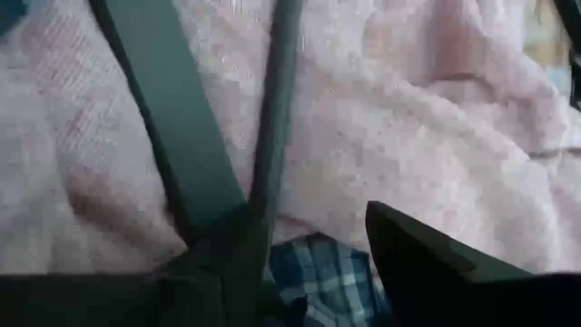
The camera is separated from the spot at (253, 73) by 10.5 cm.
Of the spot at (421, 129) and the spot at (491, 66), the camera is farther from the spot at (491, 66).
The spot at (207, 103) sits 9.6 cm from the camera.
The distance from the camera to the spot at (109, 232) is 8.2 cm.
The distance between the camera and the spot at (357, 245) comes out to 11.5 cm.
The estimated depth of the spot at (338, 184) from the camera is 11.4 cm.
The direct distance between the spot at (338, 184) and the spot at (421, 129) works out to 5.2 cm.
